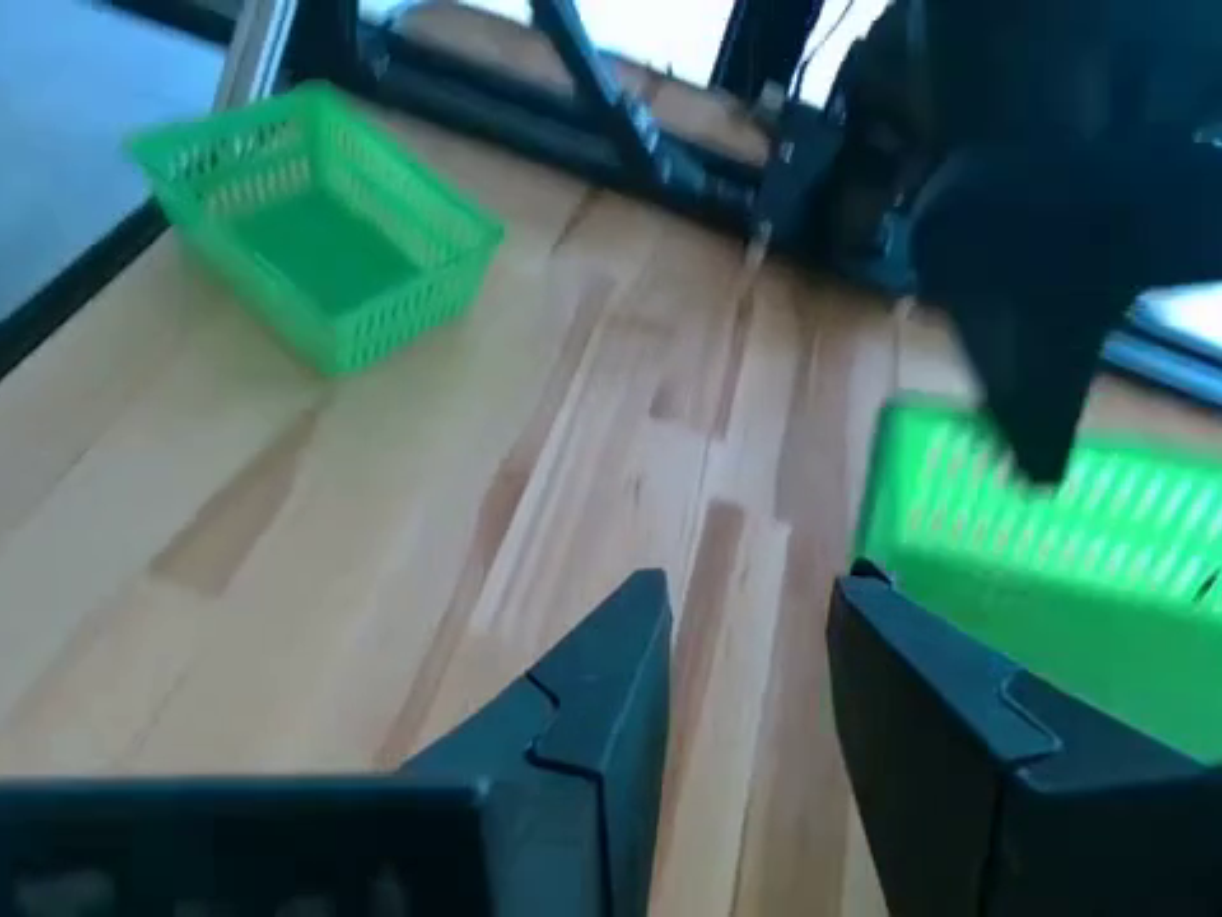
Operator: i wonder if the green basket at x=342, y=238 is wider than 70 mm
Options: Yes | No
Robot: Yes
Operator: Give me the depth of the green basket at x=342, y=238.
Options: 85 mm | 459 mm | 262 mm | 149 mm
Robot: 459 mm
